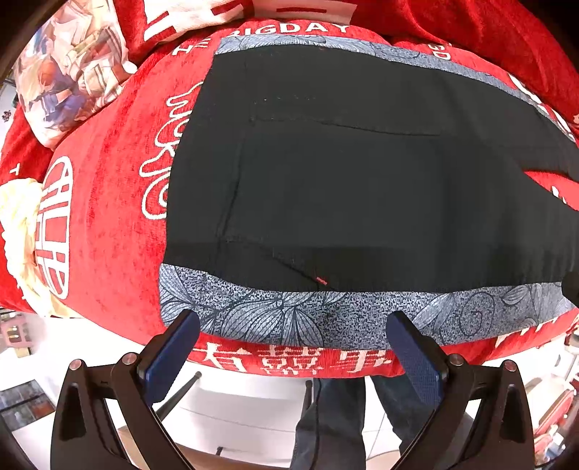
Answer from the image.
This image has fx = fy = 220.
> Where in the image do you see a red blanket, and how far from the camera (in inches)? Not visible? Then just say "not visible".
(109,235), 7.5 inches
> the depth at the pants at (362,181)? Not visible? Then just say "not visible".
6.4 inches.
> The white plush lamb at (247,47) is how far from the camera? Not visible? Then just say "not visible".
not visible
